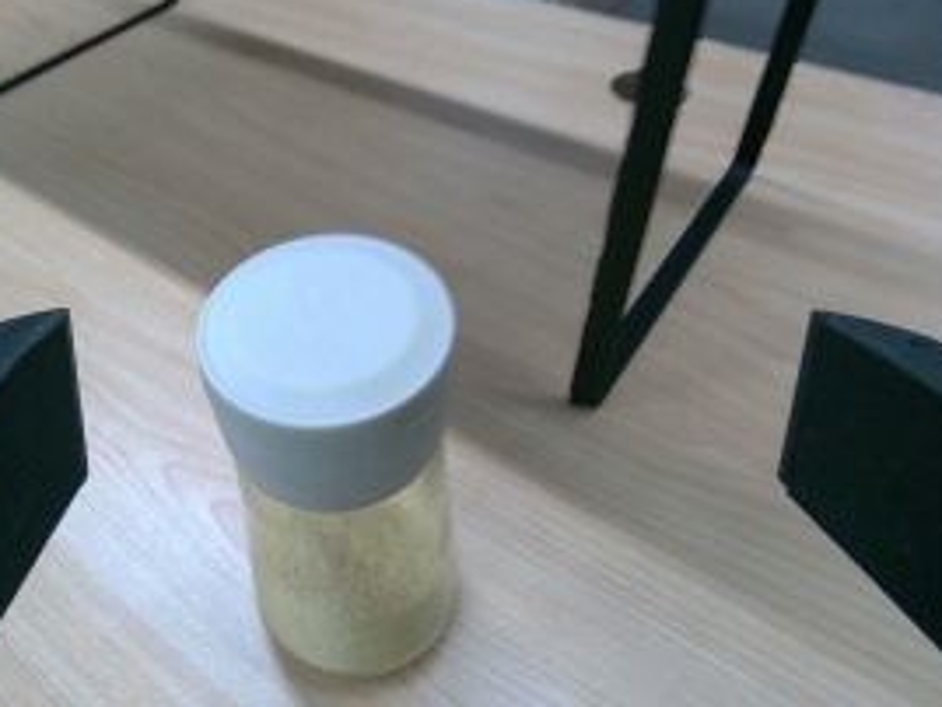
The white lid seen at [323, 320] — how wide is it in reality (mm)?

approx. 60 millimetres

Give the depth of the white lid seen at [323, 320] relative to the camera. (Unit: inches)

approx. 7.9 inches

